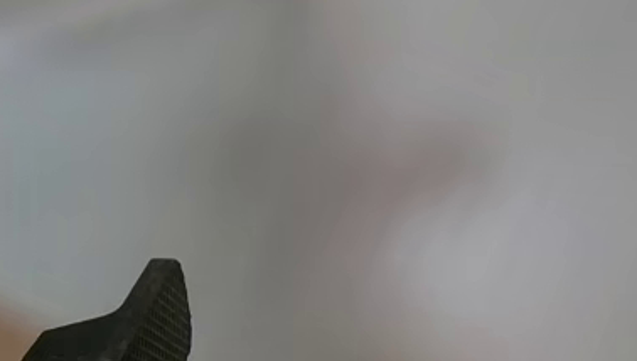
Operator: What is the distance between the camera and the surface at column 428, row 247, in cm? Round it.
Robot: I'd say 40 centimetres.
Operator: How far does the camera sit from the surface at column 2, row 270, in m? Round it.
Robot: About 0.40 metres.
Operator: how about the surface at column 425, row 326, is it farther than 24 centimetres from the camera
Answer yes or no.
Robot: yes
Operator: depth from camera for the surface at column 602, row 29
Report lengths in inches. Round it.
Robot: That's 15 inches.
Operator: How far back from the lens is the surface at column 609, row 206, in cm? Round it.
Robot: I'd say 40 centimetres.
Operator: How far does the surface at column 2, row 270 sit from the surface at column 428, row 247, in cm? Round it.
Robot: Straight line: 23 centimetres.
